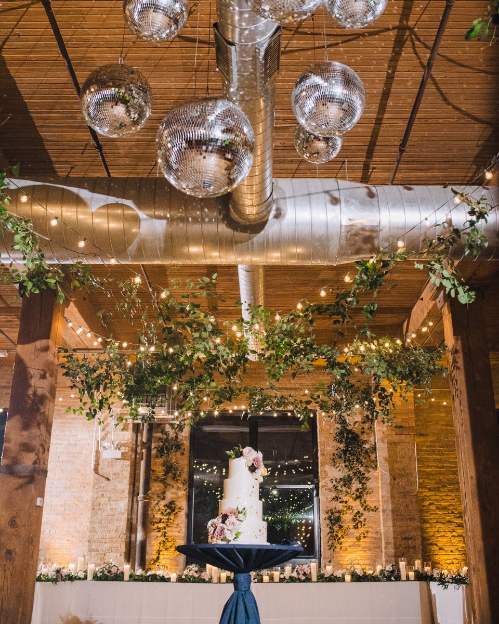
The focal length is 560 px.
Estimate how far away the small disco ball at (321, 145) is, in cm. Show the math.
Opposite edges: (293, 138), (340, 149)
Physical span ~ 27.0 cm
Apparent span = sqrt((340 - 293)**2 + (149 - 138)**2) = 48 px
Depth = focal length * physical span / apparent span = 560 * 27.0 / 48 = 315.0 cm
